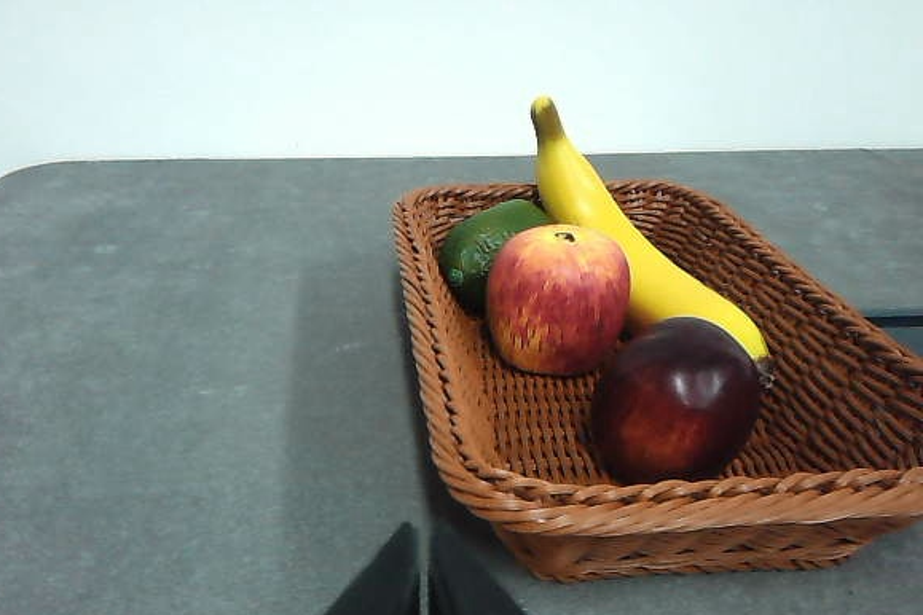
the wicker basket @ (824, 478) is the destination; in depth from the camera, the red-orange apple-like fruit @ (560, 276) goes closer
To place the wicker basket @ (824, 478) at the red-orange apple-like fruit @ (560, 276), the robot would have to move it horizontally to the left in the image.
The way the red-orange apple-like fruit @ (560, 276) must go, vertically in the frame, to land at the wicker basket @ (824, 478) is down.
Looking at the image, the banana is positioned relative to the wicker basket @ (824, 478) in this vertical direction: up.
Pushing the banana to the wicker basket @ (824, 478) moves it, in depth from the camera, closer
